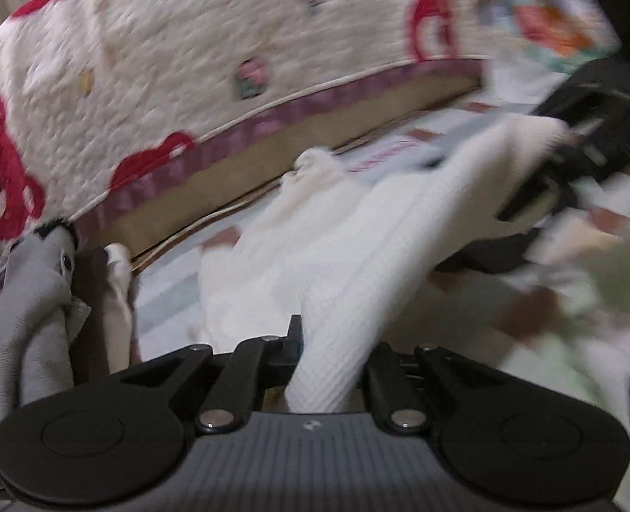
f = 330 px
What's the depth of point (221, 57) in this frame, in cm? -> 47.0
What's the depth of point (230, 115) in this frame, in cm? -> 53.0
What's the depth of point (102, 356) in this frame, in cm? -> 30.5
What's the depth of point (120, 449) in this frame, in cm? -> 4.6
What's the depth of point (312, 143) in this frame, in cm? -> 63.4
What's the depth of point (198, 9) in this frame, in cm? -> 40.8
